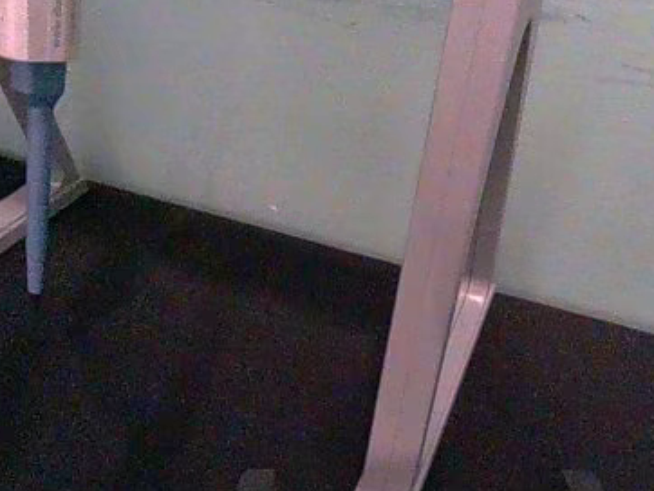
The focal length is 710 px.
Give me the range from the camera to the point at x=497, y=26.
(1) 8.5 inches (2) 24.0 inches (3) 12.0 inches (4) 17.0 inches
1
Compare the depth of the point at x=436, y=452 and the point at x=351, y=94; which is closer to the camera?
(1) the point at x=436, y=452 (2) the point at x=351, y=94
1
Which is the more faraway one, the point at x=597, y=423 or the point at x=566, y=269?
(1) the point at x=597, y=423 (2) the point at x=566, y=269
2
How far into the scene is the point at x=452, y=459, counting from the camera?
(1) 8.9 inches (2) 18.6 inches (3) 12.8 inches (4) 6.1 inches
3
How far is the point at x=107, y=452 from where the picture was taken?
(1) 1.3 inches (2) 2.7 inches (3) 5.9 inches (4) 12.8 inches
4
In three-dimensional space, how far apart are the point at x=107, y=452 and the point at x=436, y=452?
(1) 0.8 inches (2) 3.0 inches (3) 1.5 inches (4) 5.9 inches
4
